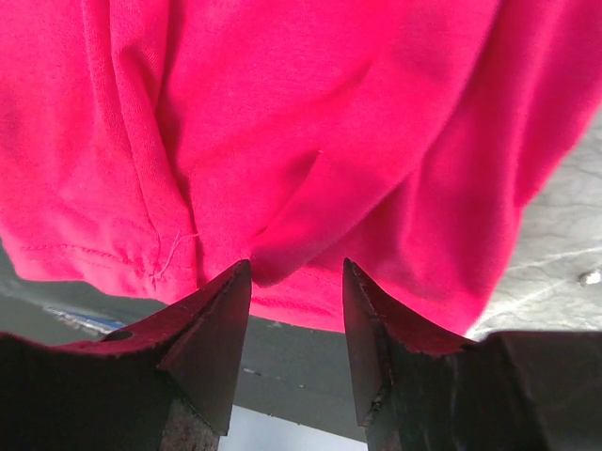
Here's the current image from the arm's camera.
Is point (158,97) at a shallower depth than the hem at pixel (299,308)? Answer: yes
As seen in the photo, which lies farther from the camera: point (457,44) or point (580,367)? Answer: point (457,44)
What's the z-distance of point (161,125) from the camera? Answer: 13.4cm
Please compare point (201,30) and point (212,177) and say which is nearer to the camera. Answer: point (201,30)
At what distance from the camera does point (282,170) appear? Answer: 13.9cm
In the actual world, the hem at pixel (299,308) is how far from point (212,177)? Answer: 7.9cm
